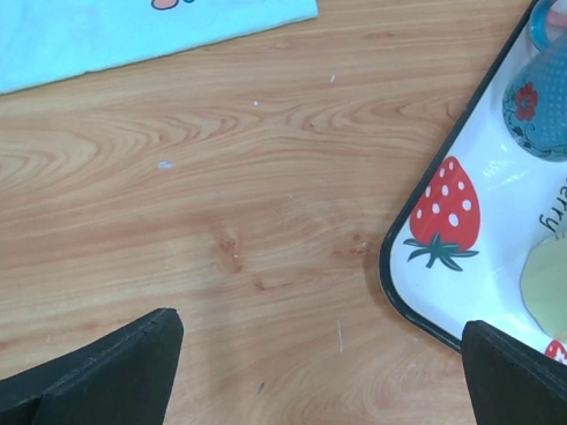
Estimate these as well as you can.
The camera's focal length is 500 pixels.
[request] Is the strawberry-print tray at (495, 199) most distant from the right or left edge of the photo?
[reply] left
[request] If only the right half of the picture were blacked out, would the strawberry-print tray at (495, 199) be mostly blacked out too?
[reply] yes
